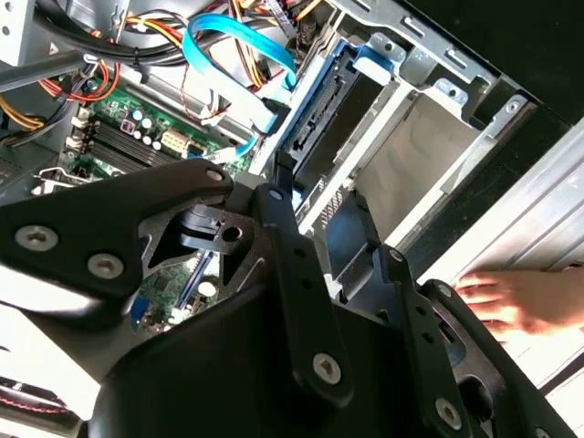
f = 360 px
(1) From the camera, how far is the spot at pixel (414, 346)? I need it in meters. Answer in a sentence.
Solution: From the viewpoint of this photo, the spot at pixel (414, 346) is 0.081 meters away.
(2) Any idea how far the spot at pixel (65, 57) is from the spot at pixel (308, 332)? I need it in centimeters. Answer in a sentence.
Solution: The estimated distance from the spot at pixel (308, 332) to the spot at pixel (65, 57) is 27.7 centimeters.
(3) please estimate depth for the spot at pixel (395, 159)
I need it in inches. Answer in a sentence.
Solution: The distance from the camera to the spot at pixel (395, 159) is 11.3 inches.
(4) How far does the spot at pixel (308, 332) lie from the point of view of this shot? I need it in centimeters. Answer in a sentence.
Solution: The spot at pixel (308, 332) lies at roughly 7.0 centimeters from the camera.
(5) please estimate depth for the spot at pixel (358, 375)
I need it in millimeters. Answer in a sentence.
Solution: The camera sees the spot at pixel (358, 375) at a depth of 74 millimeters.
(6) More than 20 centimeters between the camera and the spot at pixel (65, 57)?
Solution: yes
